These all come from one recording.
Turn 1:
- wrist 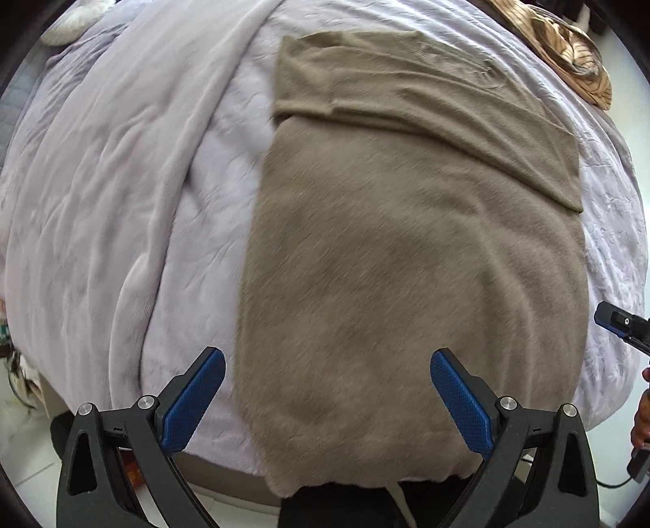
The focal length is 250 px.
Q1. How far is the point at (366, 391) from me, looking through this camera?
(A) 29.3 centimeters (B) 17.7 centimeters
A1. B

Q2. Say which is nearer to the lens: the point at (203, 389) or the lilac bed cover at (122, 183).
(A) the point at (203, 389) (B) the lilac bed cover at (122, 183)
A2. A

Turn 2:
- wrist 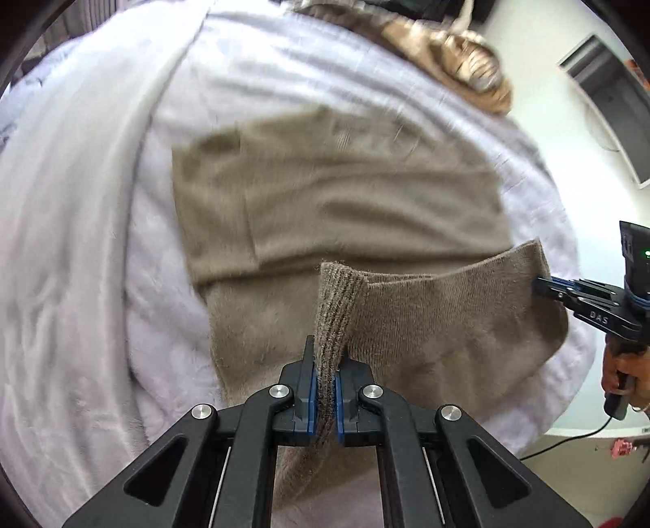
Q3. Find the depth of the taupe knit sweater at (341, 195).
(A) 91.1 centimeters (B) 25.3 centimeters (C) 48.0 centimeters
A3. B

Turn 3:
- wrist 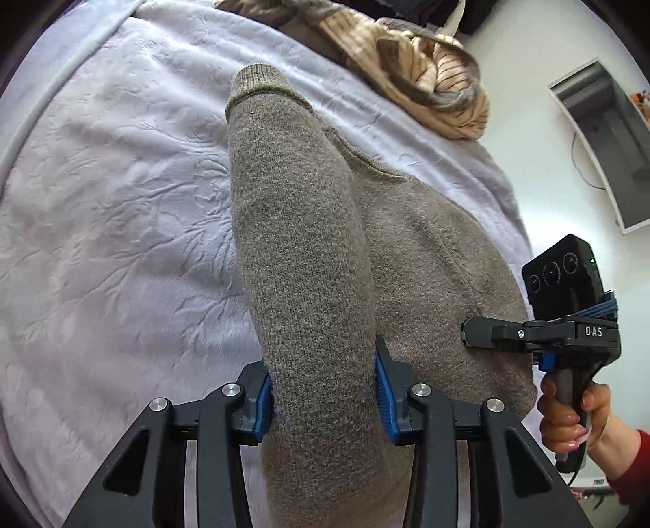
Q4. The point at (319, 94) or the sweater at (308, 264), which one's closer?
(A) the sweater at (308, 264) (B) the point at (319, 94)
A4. A

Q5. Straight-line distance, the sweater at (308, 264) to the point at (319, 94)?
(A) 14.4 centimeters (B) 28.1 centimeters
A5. B

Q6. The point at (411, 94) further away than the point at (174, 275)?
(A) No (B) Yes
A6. B

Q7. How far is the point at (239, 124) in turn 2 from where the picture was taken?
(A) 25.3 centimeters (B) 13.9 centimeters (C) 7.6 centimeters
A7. A

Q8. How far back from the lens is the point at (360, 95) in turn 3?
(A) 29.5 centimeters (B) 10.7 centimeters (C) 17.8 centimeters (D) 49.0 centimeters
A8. A

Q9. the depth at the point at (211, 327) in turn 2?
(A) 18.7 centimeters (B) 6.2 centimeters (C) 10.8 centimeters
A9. A

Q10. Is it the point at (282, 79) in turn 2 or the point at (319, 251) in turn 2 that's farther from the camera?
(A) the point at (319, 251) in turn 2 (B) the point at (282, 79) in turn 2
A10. B

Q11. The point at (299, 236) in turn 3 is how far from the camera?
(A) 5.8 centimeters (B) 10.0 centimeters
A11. B

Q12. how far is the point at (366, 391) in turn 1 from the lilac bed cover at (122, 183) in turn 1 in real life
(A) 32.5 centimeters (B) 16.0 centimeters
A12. A

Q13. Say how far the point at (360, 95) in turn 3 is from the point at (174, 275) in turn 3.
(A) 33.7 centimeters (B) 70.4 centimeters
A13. A

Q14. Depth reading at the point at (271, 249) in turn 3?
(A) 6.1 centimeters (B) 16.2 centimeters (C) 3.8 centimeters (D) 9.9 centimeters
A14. D

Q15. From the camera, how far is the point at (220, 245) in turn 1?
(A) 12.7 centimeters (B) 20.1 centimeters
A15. B

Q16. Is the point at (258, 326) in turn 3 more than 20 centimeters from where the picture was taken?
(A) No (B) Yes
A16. A

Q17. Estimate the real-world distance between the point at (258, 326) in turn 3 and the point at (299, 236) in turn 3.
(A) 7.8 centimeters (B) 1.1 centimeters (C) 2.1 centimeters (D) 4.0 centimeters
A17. D

